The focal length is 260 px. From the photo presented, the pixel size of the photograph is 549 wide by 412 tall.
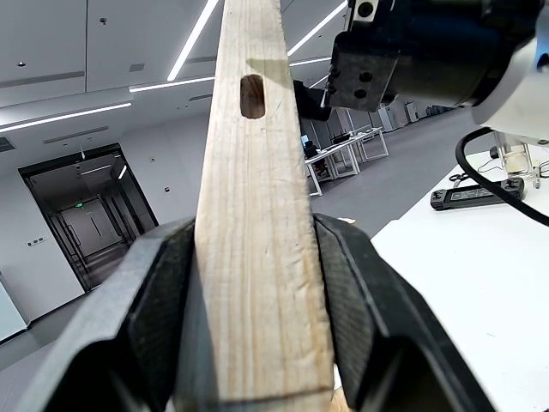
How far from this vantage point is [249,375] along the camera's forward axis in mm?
61

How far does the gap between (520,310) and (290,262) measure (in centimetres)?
47.8

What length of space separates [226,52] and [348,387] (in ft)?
0.413

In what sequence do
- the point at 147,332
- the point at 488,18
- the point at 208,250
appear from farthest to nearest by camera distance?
the point at 488,18
the point at 208,250
the point at 147,332

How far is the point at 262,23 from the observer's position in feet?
0.388

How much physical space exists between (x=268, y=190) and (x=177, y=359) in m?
0.054

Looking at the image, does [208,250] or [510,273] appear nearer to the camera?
[208,250]

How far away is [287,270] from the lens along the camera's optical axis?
0.073 metres

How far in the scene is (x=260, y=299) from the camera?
0.069m

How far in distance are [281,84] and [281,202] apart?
5.4cm

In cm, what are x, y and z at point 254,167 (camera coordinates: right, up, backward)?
(-0.6, 1.7, -9.1)

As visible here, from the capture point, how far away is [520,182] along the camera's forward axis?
2.233ft

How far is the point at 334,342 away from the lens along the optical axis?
0.228 feet

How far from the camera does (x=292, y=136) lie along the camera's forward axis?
9.8 centimetres

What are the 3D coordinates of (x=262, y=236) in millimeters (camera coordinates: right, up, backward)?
(-2, -6, -78)

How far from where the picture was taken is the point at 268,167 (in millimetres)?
91

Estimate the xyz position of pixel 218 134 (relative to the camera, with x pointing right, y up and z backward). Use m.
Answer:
(-0.020, 0.031, -0.098)

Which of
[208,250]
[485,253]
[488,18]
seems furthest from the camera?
[485,253]

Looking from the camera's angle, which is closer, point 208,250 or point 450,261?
point 208,250

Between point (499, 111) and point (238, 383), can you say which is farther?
point (499, 111)

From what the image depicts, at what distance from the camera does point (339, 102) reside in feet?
0.513

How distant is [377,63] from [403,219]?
2.496 feet

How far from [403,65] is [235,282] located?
14.6cm
